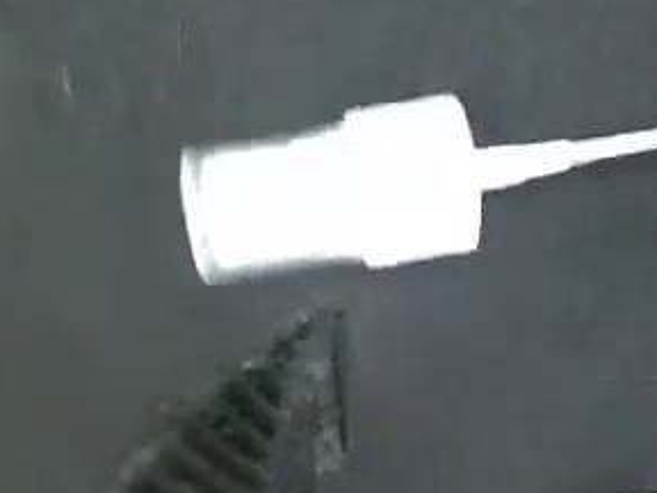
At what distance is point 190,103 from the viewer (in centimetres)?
15.7

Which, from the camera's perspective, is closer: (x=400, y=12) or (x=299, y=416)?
(x=299, y=416)

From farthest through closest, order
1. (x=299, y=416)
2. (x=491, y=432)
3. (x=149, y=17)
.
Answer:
(x=491, y=432) > (x=149, y=17) > (x=299, y=416)

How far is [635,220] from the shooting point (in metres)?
0.184

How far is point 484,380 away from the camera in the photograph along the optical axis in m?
0.191

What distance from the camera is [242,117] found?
160mm

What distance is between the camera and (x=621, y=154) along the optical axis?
0.177m

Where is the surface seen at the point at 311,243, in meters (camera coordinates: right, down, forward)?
(-0.003, -0.001, 0.168)

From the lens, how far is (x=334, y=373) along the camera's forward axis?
0.409 ft

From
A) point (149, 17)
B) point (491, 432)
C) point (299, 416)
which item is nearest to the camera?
point (299, 416)

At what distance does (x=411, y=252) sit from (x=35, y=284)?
5.8 cm

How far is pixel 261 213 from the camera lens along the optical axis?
164mm

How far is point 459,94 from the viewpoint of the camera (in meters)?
0.166

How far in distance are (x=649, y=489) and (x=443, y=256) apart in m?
0.075

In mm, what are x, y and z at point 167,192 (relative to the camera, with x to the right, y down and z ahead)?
(-24, -8, 162)

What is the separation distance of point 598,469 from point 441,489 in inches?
1.32

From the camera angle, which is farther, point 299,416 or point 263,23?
point 263,23

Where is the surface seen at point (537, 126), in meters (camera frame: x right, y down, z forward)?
(0.035, -0.020, 0.171)

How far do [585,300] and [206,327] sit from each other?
69mm

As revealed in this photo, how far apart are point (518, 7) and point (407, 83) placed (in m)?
0.022

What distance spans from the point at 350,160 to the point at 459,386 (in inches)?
2.03

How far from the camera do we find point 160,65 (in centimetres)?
15.4

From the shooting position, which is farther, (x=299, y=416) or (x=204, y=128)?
(x=204, y=128)
